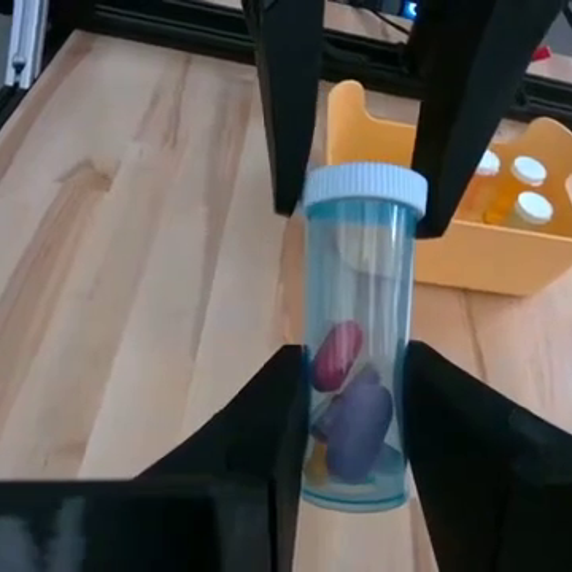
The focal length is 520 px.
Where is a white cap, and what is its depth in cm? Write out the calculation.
Position in the image: (383, 181)
Opposite edges: (306, 183), (426, 191)
Size in the image = √((426 - 306)² + (191 - 183)²) = 120 px
Physical size ≈ 2.2 cm
Depth = focal length × physical size / size in the image = 520 × 2.2 / 120 = 9.5 cm
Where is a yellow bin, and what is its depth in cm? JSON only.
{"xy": [490, 259], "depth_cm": 34.2}
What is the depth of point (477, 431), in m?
0.068
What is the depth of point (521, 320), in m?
0.380
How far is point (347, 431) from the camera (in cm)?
9.0
